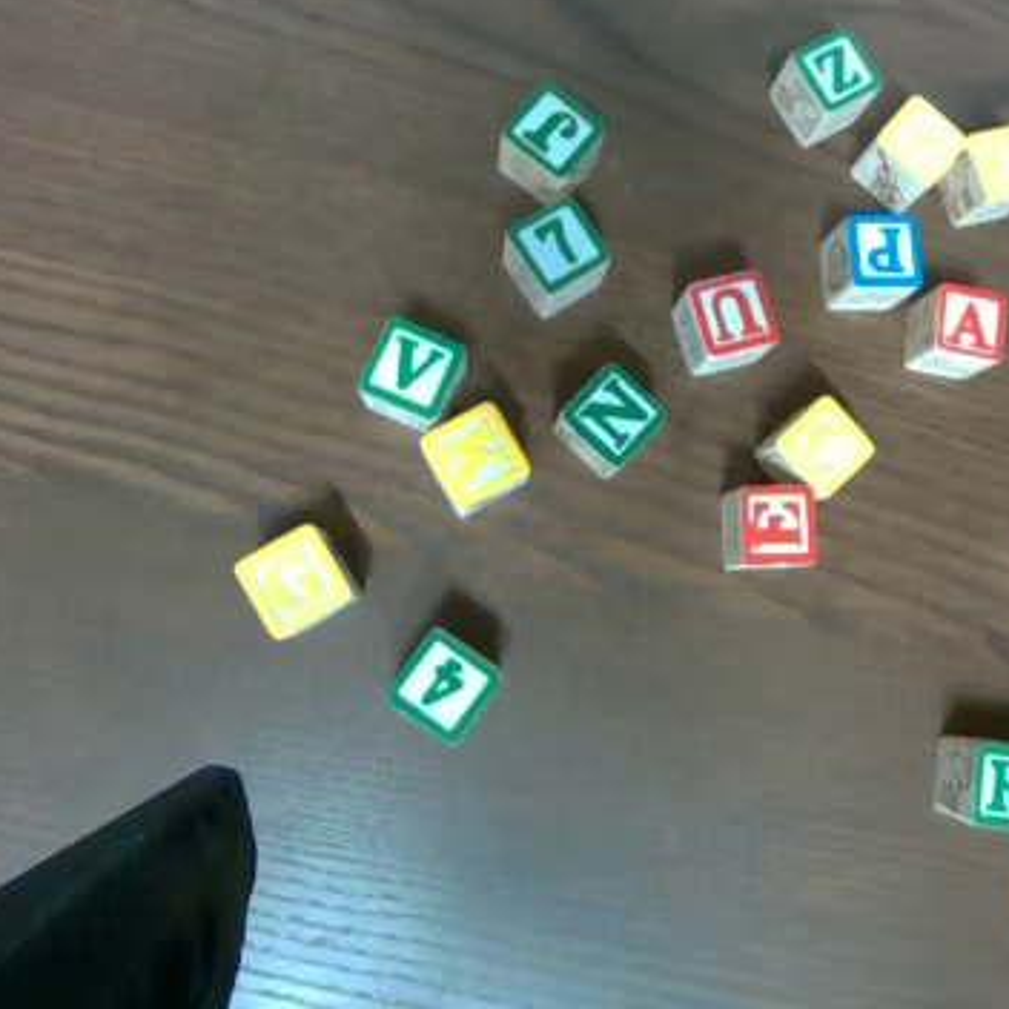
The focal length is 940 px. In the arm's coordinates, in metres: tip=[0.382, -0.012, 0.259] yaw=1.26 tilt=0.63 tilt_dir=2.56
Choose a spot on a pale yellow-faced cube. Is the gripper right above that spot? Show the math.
Pale yellow-faced cube: pixel (818, 448)
Spot straight below the gripper: (496, 690)
Gap right in the image ≈ 0.119 m
Gap up in the image ≈ 0.091 m
Image right, in the arm's axes = (cos(yaw), sin(yaw)) = (cos(1.26), sin(1.26)) = (0.306, 0.952)
Image up, in the arm's axes = (-sin(yaw), cos(yaw)) = (-0.952, 0.306)
Move = gap right × image right + gap up × image up = 0.119 × (0.306, 0.952) + 0.091 × (-0.952, 0.306) = (-0.050, 0.141) m
New position = tip + move = (0.382, -0.012) + (-0.050, 0.141) = (0.332, 0.129) m
Distance to move = √((-0.050)² + 0.141²) = 0.150 m
Lined up (within 0.02 m)? 0.150 ≥ 0.02, so no
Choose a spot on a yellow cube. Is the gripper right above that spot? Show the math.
Yellow cube: pixel (296, 580)
Spot straight below the gripper: (496, 690)
Gap right in the image ≈ -0.069 m
Gap up in the image ≈ 0.036 m
Image right, in the arm's axes = (cos(yaw), sin(yaw)) = (cos(1.26), sin(1.26)) = (0.306, 0.952)
Image up, in the arm's axes = (-sin(yaw), cos(yaw)) = (-0.952, 0.306)
Move = gap right × image right + gap up × image up = -0.069 × (0.306, 0.952) + 0.036 × (-0.952, 0.306) = (-0.055, -0.055) m
New position = tip + move = (0.382, -0.012) + (-0.055, -0.055) = (0.327, -0.067) m
Distance to move = √((-0.055)² + (-0.055)²) = 0.078 m
Lined up (within 0.02 m)? 0.078 ≥ 0.02, so no
